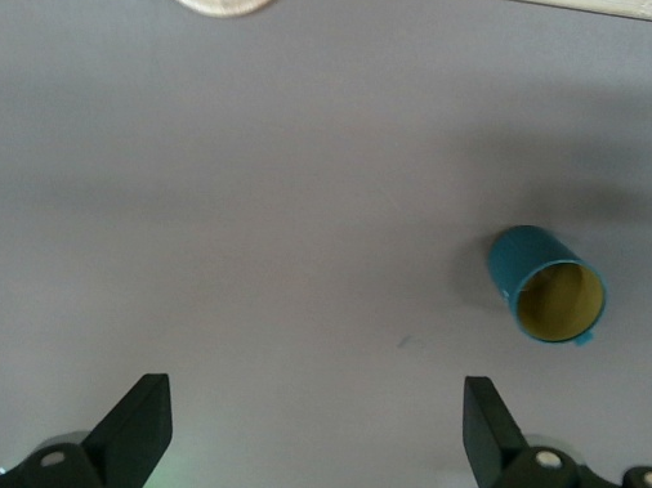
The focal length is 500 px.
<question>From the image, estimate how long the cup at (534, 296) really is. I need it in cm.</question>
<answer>11.6cm.</answer>
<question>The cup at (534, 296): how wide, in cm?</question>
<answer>8.0cm.</answer>
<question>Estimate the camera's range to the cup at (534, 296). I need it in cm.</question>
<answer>50.8cm.</answer>
